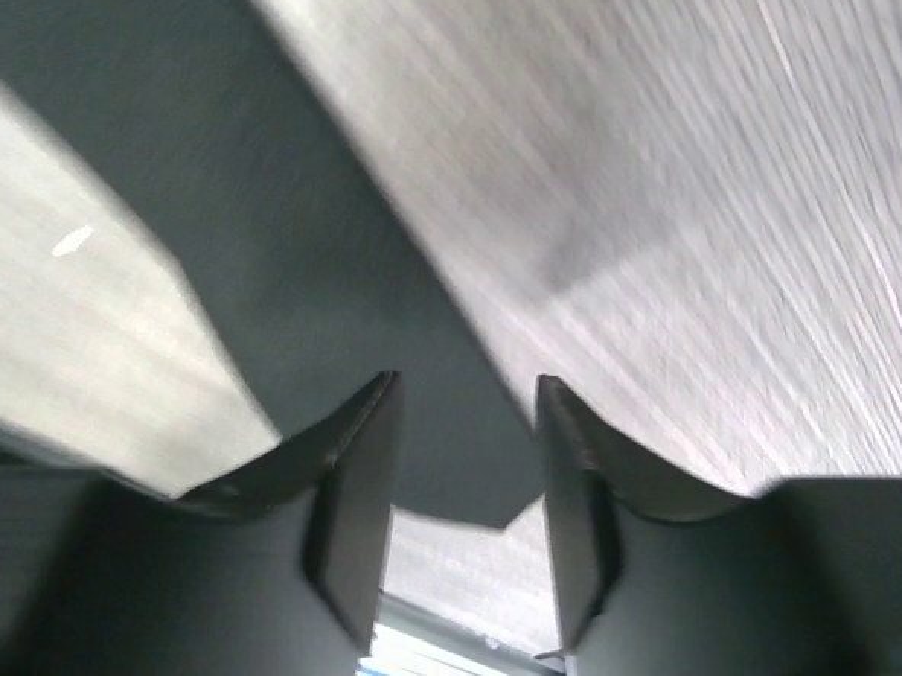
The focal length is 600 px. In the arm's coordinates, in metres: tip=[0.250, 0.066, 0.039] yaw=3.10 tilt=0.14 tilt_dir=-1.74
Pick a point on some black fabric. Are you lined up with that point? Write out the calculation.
Black fabric: at (131, 44)
Where the gripper would land: (466, 297)
Gap right in the image ≈ -0.069 m
Gap up in the image ≈ 0.072 m
Image right, in the arm's axes = (cos(yaw), sin(yaw)) = (cos(3.10), sin(3.10)) = (-0.999, 0.042)
Image up, in the arm's axes = (-sin(yaw), cos(yaw)) = (-0.042, -0.999)
Move = gap right × image right + gap up × image up = -0.069 × (-0.999, 0.042) + 0.072 × (-0.042, -0.999) = (0.066, -0.075) m
Target = tip + move = (0.250, 0.066) + (0.066, -0.075) = (0.316, -0.009) m
Length of the move = √(0.066² + (-0.075)²) = 0.100 m
Lined up (within 0.02 m)? 0.100 ≥ 0.02, so no
